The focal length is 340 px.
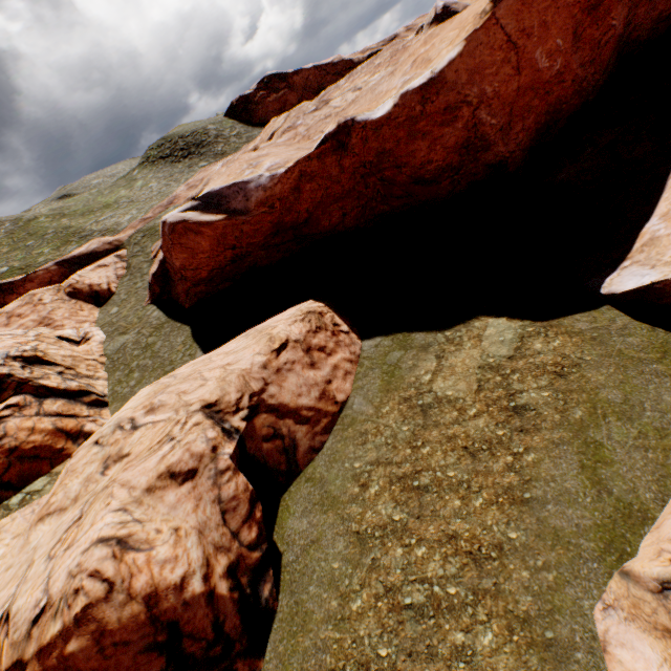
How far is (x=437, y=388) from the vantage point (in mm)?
12750

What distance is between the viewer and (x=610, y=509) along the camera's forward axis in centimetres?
873

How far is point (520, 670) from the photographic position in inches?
285

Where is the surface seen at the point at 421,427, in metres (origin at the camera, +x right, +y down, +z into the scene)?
(3.06, 3.25, 11.88)

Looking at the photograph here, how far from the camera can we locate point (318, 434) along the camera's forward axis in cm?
1266

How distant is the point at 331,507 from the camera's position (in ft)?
35.1

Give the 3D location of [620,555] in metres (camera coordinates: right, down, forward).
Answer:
(6.85, 5.29, 8.08)

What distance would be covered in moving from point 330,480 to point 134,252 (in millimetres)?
29746

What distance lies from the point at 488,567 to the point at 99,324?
27542 millimetres

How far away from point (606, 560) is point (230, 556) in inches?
371

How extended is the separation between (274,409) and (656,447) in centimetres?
1165

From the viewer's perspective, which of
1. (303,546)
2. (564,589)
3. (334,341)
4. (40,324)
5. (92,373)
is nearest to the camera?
(564,589)

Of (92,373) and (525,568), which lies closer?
(525,568)

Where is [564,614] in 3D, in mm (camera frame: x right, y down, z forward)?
(5217, 6363, 7641)

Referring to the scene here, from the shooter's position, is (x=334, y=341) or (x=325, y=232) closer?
(x=334, y=341)

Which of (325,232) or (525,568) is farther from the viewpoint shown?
(325,232)

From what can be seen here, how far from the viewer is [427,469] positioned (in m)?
10.8

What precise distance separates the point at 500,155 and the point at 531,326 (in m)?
11.6

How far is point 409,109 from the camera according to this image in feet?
52.1

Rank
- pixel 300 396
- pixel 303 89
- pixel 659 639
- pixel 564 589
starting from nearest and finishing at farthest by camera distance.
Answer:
pixel 659 639 → pixel 564 589 → pixel 300 396 → pixel 303 89

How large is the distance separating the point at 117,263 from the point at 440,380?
2964 centimetres

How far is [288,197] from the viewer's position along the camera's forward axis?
1847 cm

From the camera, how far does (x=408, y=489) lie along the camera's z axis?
1053cm
